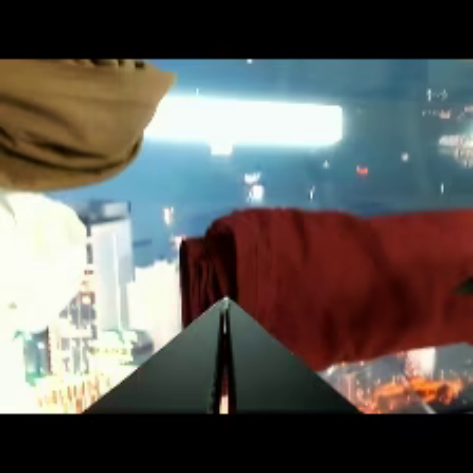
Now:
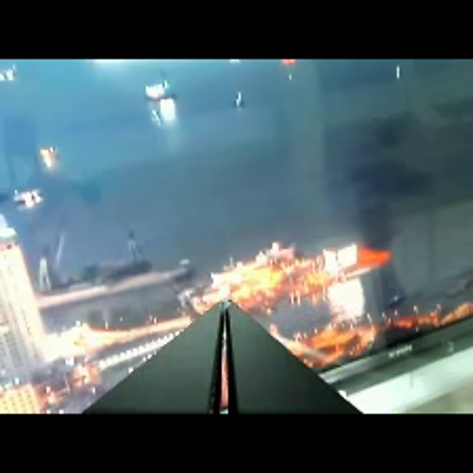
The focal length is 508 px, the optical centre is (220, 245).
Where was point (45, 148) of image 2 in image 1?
[165, 212]
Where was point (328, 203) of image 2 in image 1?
hidden
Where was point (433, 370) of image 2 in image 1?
out of view
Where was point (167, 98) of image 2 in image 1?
[261, 187]
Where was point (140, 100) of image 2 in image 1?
[241, 185]
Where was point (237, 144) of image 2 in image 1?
hidden
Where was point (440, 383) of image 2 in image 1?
out of view
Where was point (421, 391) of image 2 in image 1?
out of view
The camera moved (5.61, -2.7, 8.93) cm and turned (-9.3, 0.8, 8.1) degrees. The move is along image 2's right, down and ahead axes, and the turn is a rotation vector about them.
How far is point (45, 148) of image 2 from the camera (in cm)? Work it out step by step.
Match in image 1: (165, 212)
Lens distortion: small
Without the rotation = (165, 212) rotated by (9.3, -0.8, -8.1) degrees = (146, 137)
Parallax in x = 146 - 45 = 101 px
Pixels from centre = 146 - 220 = -74 px
Depth = (focal length * move right - pixels from centre * move ahead) / parallax = (508 * 5.61 - (-74) * 8.93) / 101 = (2849.88 - (-660.82)) / 101 = 3510.7 / 101 = 34.8 cm
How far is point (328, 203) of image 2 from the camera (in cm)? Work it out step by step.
Match in image 1: hidden, so can't triangulate
Estimated depth: about 43.2 cm
